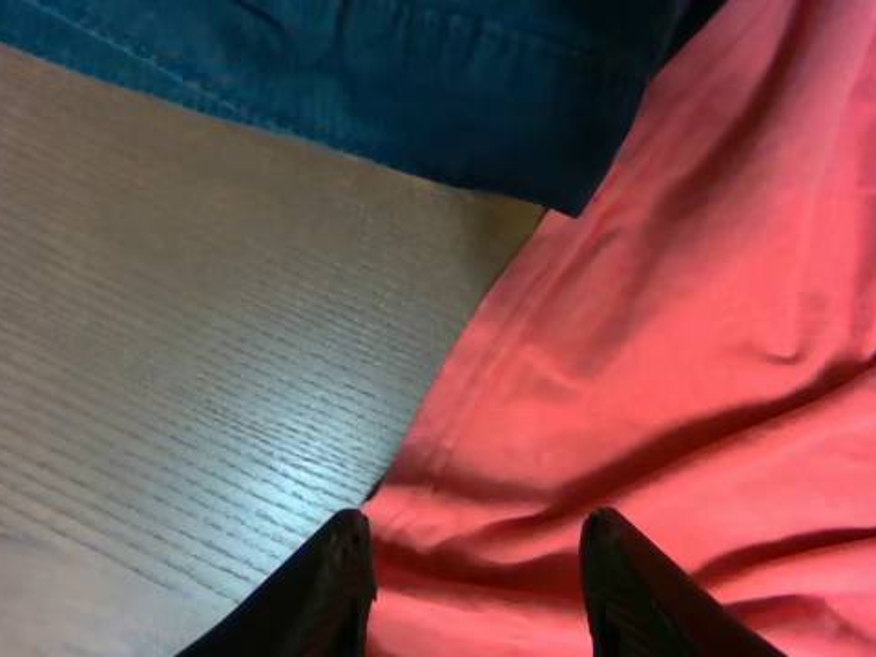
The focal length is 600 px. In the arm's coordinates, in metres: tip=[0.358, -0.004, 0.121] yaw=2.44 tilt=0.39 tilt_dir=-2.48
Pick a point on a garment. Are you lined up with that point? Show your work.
Garment: at (752, 365)
Going straight down, the gripper lands at: (448, 390)
Error right in the image: about 0.118 m
Error up in the image: about 0.009 m
Image right, in the arm's axes = (cos(yaw), sin(yaw)) = (cos(2.44), sin(2.44)) = (-0.764, 0.645)
Image up, in the arm's axes = (-sin(yaw), cos(yaw)) = (-0.645, -0.764)
Move = error right * image right + error up * image up = 0.118 * (-0.764, 0.645) + 0.009 * (-0.645, -0.764) = (-0.096, 0.069) m
Goal = tip + move = (0.358, -0.004) + (-0.096, 0.069) = (0.262, 0.065) m
Length of the move = sqrt((-0.096)^2 + 0.069^2) = 0.118 m
Lined up (within 0.02 m)? 0.118 >= 0.02, so no
